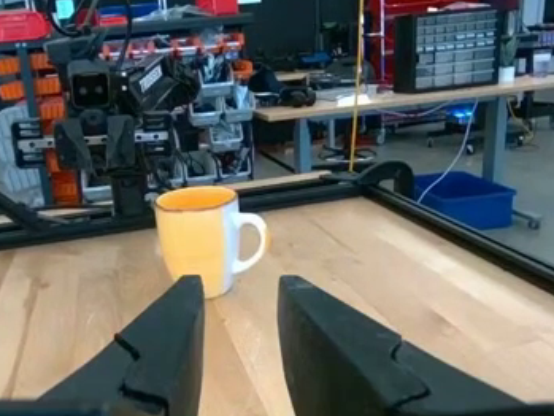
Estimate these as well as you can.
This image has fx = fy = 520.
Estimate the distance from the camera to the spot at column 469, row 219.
3.00 metres.
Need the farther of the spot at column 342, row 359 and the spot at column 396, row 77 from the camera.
The spot at column 396, row 77.
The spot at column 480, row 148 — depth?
3.85 metres.
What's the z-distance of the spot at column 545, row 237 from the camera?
2.95 metres.
